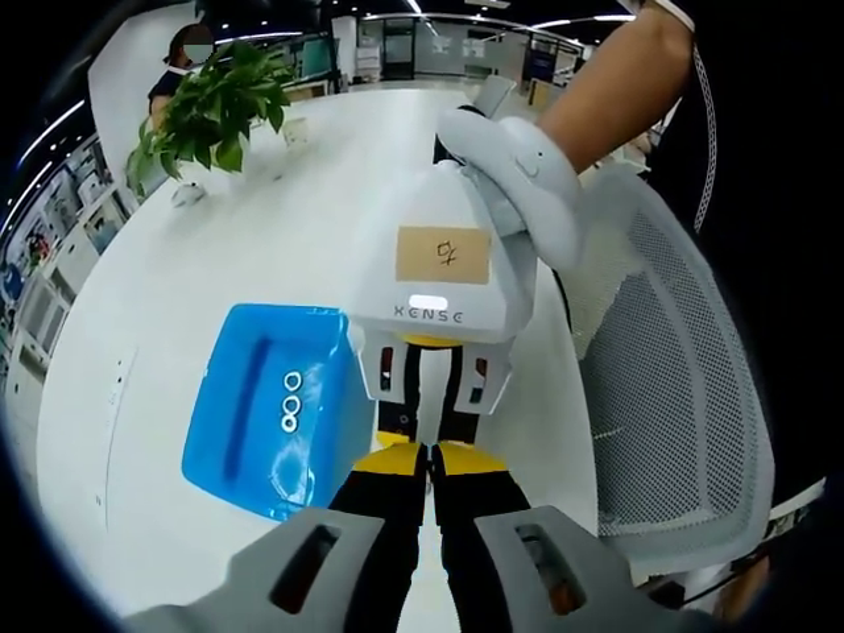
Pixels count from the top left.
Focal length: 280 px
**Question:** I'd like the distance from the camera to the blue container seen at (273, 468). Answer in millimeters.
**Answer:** It's 183 millimeters away.

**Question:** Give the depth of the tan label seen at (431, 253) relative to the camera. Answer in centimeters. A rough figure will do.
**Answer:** Depth: 8 centimeters.

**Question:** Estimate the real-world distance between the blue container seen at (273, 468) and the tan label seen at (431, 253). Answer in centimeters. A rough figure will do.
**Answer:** Best guess: 22 centimeters.

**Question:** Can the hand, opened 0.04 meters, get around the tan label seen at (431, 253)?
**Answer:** yes

